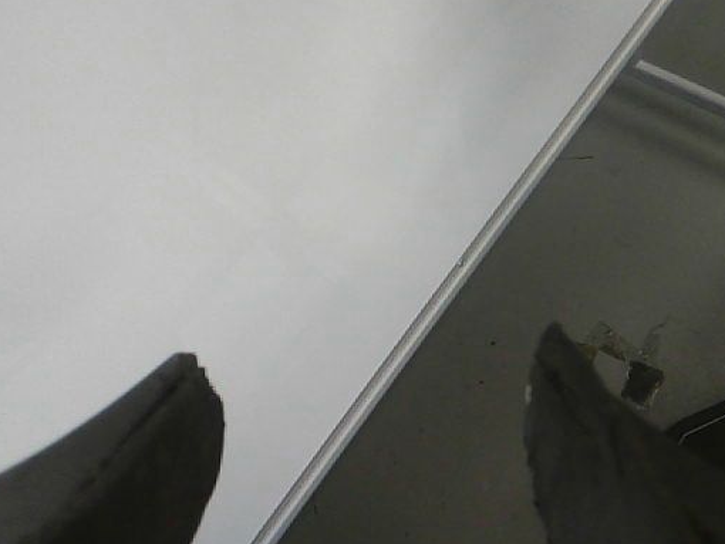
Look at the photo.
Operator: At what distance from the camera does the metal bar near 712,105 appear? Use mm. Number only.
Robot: 1226
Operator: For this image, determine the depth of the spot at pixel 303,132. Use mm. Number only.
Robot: 404
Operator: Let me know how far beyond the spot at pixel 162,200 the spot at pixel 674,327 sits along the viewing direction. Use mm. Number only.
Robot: 763
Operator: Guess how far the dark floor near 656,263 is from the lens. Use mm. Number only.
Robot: 1169
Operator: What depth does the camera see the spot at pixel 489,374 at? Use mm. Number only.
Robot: 1163
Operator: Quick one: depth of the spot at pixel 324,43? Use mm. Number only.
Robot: 396
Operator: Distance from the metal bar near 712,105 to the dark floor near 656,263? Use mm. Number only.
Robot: 314
